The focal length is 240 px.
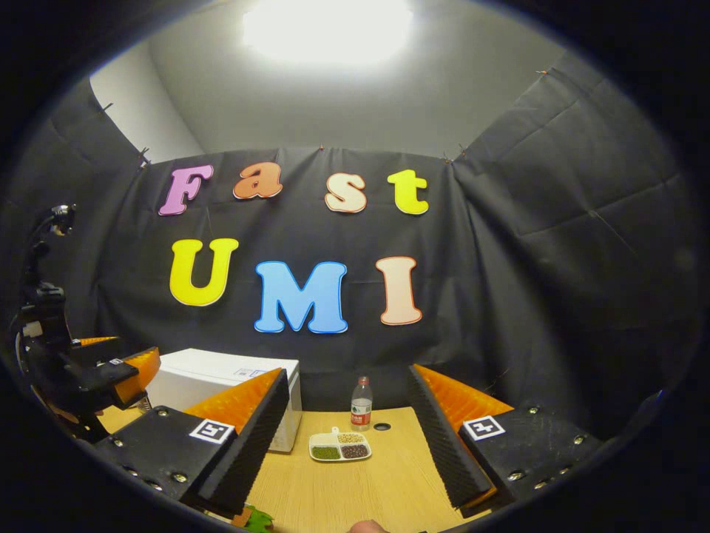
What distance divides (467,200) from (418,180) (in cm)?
27.0

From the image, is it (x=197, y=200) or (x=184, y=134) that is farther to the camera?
(x=184, y=134)

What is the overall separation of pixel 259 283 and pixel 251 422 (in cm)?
83.2

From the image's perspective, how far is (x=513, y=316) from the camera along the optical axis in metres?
0.713

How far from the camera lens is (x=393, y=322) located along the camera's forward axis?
87.3 cm

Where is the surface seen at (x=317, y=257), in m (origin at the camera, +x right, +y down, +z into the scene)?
(-0.145, -0.038, 0.910)

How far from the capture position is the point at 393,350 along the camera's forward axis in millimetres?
837

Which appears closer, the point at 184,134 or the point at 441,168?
the point at 441,168

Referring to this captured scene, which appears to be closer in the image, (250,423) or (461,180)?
(250,423)

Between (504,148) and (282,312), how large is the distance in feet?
3.886

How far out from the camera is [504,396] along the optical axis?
63.3cm

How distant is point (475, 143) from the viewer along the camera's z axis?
936 millimetres

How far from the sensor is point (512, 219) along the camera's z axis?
2.478 ft

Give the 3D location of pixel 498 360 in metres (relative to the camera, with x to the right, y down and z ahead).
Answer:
(0.545, 0.395, 0.712)

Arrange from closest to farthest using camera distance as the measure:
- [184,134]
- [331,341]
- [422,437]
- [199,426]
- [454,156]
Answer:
[199,426]
[422,437]
[331,341]
[454,156]
[184,134]

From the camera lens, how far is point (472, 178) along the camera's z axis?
988 millimetres

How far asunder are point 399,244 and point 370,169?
18.48 inches

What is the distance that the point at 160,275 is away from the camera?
2.532 feet

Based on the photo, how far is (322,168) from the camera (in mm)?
1046

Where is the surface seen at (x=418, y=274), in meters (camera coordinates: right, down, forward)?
(0.263, 0.036, 0.946)

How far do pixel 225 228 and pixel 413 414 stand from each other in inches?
43.17

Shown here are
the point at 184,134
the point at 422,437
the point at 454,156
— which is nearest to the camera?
the point at 422,437

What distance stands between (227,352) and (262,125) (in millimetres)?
2480
